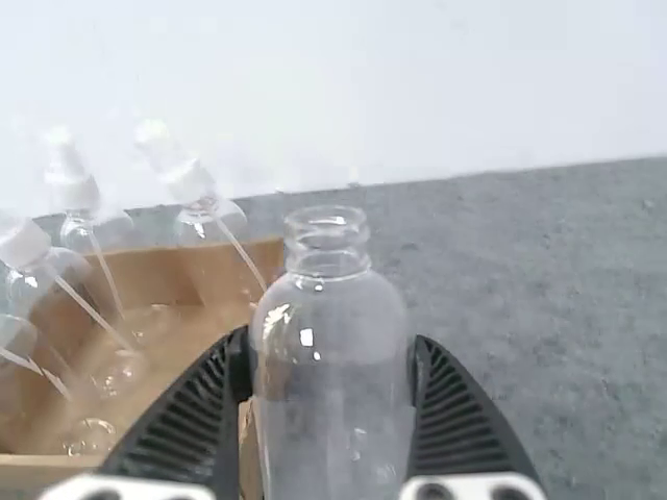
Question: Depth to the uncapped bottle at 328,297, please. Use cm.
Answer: I'd say 12.3 centimetres.

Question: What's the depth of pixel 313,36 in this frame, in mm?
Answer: Somewhere near 365 millimetres.

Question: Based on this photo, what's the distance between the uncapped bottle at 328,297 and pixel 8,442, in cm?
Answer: My estimate is 25.1 centimetres.

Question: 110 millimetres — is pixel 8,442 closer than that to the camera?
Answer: No

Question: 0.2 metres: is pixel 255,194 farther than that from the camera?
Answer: Yes

